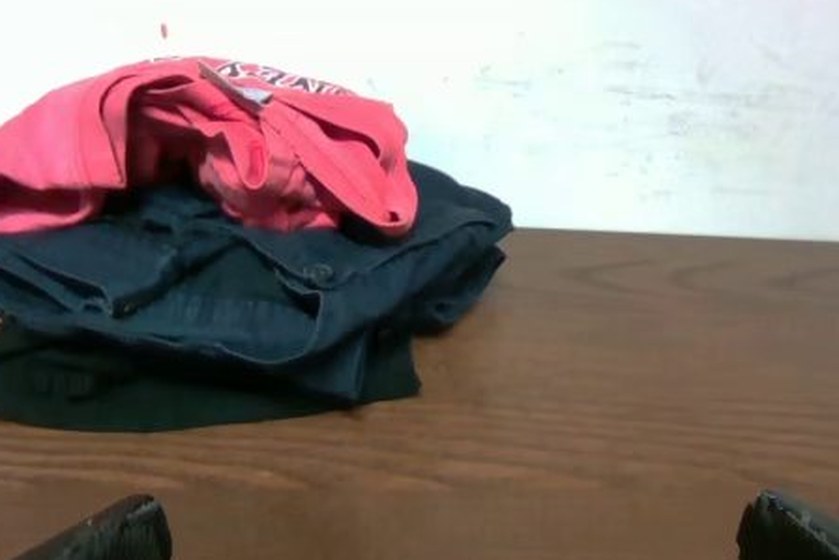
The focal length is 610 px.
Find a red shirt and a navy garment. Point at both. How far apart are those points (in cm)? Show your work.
Red shirt: at (285, 143), depth ≈ 30.8 cm
Navy garment: at (156, 278), depth ≈ 29.4 cm
Gap across the image ≈ 9.1 cm
Depth gap = 30.8 - 29.4 = 1.4 cm
Distance = sqrt(gap across the image^2 + depth gap^2) = sqrt(9.1^2 + 1.4^2) = 9.2 cm
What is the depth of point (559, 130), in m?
0.579
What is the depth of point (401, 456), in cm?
34.0
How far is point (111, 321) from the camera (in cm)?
29.1
